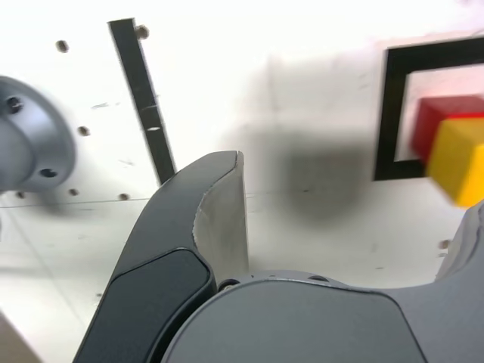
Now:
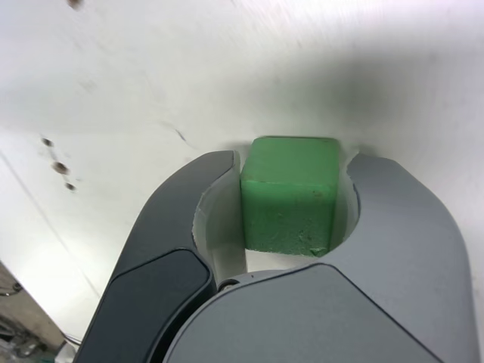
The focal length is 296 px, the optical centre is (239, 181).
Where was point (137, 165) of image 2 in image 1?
hidden
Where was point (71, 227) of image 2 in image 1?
hidden
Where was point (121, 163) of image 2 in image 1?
hidden
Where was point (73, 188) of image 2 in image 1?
hidden
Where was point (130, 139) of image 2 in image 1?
hidden
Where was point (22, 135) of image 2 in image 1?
[84, 291]
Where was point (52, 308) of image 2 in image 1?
out of view
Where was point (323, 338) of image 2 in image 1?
out of view
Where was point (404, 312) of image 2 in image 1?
out of view
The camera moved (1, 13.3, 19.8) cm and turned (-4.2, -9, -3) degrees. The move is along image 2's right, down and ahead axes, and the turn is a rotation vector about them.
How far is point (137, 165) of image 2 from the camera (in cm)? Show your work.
Match in image 1: hidden, so can't triangulate
Estimated depth ≈ 19.3 cm
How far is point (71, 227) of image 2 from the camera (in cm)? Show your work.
Match in image 1: hidden, so can't triangulate
Estimated depth ≈ 25.0 cm
